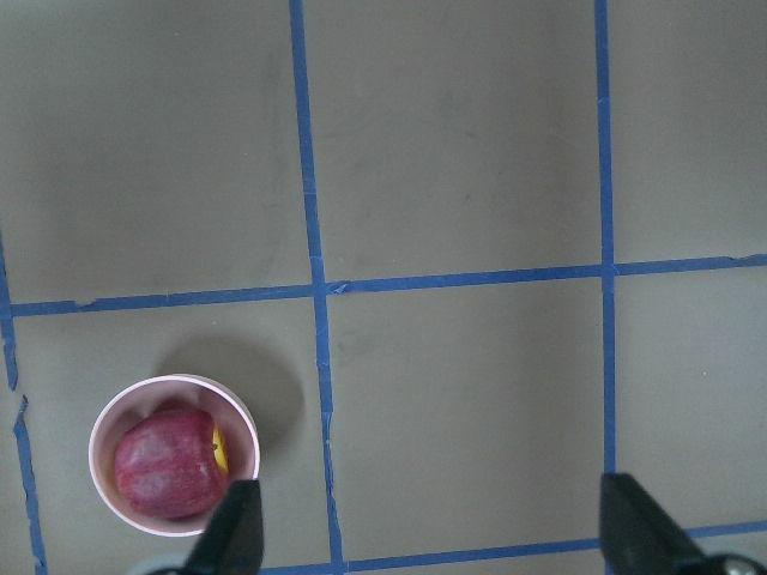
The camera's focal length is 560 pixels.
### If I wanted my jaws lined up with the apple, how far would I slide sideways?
6.3 inches to the left, approximately.

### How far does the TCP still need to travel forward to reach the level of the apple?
Still 8.2 inches.

